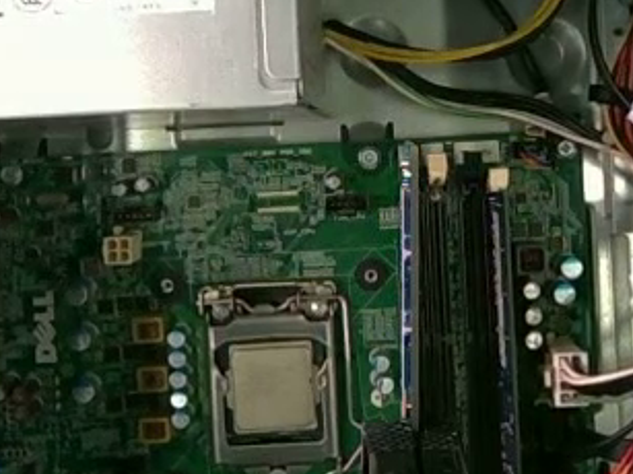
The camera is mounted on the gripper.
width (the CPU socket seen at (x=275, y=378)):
44 mm
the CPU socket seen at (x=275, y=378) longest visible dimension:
65 mm
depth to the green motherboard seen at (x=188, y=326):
299 mm
